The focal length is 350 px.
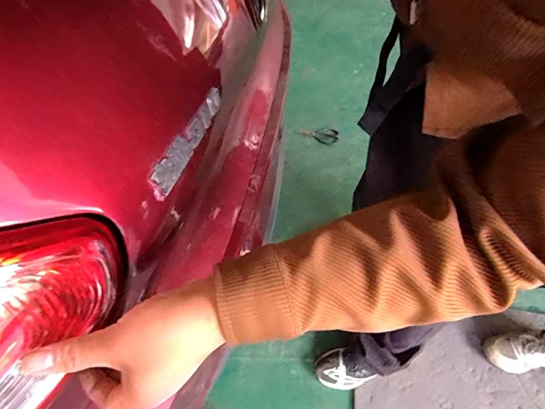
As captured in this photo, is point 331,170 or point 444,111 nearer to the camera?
point 444,111

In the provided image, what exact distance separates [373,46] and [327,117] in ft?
2.709

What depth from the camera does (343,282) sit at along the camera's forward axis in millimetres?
260

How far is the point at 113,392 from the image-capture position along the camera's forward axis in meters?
0.282

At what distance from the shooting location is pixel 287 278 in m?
0.259

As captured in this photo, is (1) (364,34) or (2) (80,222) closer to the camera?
(2) (80,222)

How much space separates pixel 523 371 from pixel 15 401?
4.365ft

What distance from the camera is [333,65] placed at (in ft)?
6.817

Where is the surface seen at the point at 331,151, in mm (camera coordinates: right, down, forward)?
(265, -236, 1577)

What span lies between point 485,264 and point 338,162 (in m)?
1.301

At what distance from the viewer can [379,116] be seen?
1.897ft

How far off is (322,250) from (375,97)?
17.16 inches

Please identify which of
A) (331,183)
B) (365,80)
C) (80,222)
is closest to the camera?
(80,222)

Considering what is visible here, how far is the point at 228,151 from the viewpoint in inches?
24.18

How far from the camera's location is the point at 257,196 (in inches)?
25.93

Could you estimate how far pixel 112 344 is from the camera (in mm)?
245

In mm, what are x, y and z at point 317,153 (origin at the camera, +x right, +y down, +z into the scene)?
(205, -229, 1579)

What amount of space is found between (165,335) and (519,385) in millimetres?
1256

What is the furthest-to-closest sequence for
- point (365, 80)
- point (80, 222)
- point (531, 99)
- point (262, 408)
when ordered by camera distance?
point (365, 80) → point (262, 408) → point (80, 222) → point (531, 99)

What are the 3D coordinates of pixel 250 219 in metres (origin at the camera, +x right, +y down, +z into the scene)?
(-0.041, 0.029, 0.635)

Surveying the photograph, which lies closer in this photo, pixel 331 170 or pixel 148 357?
pixel 148 357

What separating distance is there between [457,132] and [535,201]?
33.2 cm

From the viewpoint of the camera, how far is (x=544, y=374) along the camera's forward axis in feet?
3.538
